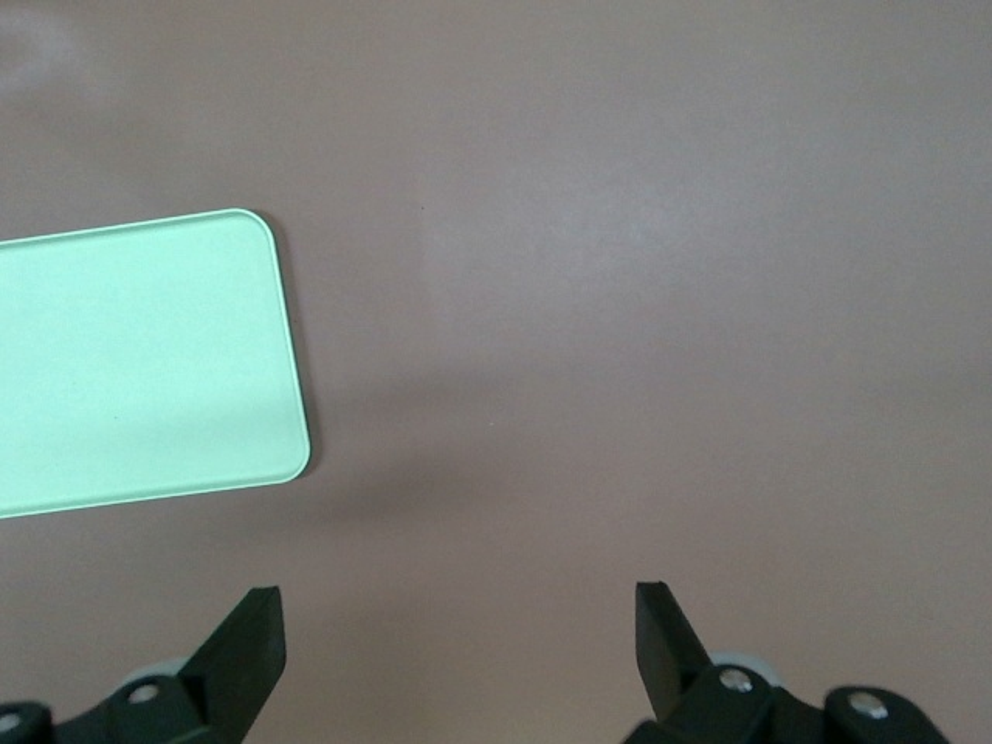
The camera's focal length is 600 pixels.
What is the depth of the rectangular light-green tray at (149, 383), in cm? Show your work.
Physical span ≈ 26.7 cm
Edges: (122, 226), (157, 496)
Span in the image = √((157 − 122)² + (496 − 226)²) = 272 px
Depth = focal length × physical span / span in the image = 600 × 26.7 / 272 = 58.9 cm
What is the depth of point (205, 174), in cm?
56.0
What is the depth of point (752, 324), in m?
0.568
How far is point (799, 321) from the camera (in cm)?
56.7
